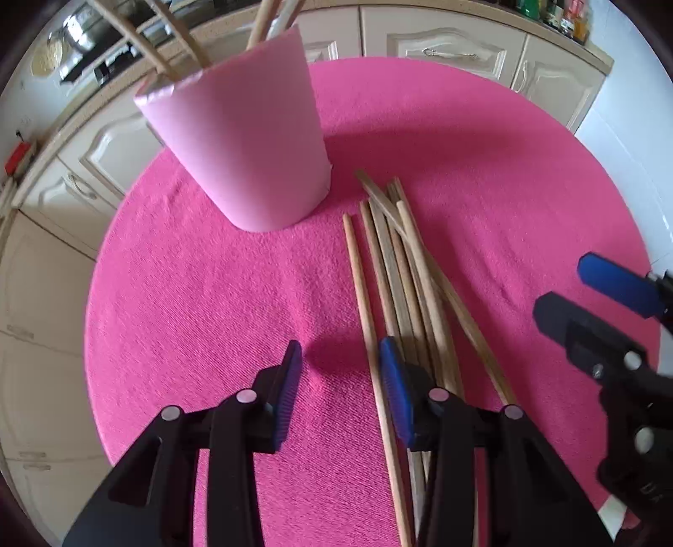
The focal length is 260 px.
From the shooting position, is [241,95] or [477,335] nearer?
[241,95]

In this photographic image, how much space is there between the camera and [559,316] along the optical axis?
112 mm

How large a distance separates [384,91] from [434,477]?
0.880 feet

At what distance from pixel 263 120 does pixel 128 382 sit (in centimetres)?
18.0

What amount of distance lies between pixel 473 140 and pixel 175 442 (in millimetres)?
246

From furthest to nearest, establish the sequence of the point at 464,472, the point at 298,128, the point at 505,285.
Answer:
the point at 505,285
the point at 298,128
the point at 464,472

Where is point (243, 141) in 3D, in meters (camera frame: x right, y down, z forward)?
(-0.037, -0.055, 0.086)

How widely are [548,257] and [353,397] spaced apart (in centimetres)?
14.7

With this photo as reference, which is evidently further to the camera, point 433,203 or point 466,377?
point 433,203

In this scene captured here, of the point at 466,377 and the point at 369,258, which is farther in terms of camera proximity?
the point at 369,258

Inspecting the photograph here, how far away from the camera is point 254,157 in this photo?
97mm

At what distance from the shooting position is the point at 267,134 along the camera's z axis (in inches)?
3.58

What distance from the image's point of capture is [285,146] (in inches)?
4.04

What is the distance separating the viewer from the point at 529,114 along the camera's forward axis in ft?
0.577

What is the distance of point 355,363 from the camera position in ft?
0.390

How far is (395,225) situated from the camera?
0.135 metres

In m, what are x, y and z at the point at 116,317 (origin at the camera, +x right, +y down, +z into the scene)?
(-0.169, 0.027, 0.142)

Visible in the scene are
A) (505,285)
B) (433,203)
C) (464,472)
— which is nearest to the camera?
(464,472)

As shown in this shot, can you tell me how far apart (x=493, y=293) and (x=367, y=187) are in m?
0.094

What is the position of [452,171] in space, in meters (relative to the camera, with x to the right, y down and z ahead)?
(0.077, -0.074, 0.152)

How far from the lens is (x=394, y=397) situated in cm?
8.8

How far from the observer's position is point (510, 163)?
0.153 meters

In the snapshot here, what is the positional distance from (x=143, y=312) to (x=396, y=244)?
17.0cm
